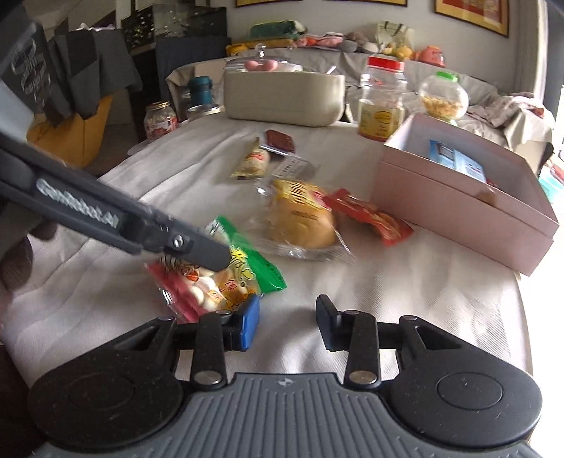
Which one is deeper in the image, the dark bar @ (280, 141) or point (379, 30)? point (379, 30)
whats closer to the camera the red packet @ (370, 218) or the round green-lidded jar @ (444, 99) red packet
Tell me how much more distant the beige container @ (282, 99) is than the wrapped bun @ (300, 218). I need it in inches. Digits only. 9.4
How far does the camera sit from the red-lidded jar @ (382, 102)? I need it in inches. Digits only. 15.0
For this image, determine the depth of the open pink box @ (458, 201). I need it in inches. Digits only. 7.8
